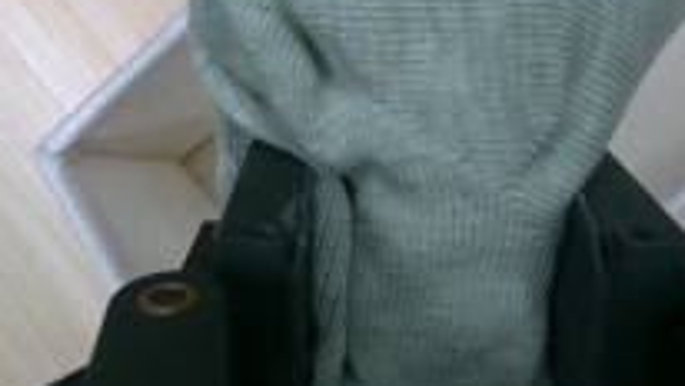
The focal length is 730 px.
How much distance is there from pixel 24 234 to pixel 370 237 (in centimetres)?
22.5

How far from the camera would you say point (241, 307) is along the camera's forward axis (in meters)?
0.078

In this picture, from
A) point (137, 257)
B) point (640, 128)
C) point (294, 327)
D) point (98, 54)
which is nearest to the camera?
point (294, 327)

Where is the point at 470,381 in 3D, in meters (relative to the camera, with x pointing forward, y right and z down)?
(0.087, 0.015, 0.022)

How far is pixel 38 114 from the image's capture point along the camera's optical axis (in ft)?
0.896

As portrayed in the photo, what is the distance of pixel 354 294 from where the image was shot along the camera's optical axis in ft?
0.291

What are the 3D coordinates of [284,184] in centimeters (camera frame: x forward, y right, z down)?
(8.5, -0.7, -0.1)

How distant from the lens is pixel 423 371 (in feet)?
0.286

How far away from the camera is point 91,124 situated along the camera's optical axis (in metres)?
0.164

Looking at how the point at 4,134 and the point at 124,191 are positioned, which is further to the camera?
the point at 4,134

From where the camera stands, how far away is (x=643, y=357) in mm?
78

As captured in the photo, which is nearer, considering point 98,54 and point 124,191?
point 124,191

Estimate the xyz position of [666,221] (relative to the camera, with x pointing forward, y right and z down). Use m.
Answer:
(0.078, 0.035, 0.003)

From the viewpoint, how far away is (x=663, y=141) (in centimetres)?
23.9

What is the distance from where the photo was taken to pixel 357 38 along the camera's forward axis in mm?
81

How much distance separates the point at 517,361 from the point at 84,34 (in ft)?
0.764

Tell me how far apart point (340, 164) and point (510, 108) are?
21 millimetres

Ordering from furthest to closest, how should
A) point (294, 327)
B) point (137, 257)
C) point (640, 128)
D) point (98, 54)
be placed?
point (98, 54) → point (640, 128) → point (137, 257) → point (294, 327)

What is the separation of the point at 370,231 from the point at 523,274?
1.8 cm

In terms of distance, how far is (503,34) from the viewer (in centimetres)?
7.9

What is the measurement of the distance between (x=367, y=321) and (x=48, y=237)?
21.7cm

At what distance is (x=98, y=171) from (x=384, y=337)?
4.51 inches

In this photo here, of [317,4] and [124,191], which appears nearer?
[317,4]
